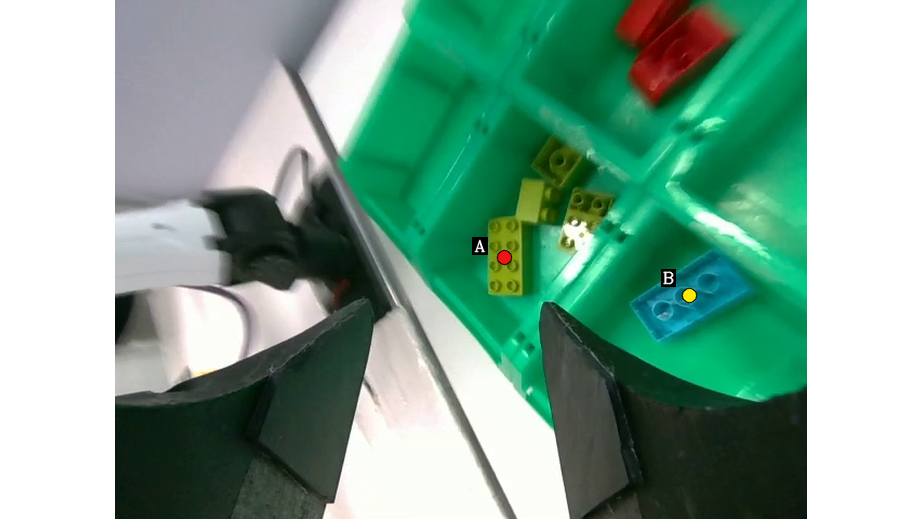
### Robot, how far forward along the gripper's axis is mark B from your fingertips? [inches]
Estimated 2.8 inches.

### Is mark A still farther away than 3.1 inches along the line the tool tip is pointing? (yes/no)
yes

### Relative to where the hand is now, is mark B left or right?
Right for mark B.

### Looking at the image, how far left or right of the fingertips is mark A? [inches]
About 1.3 inches right, I think.

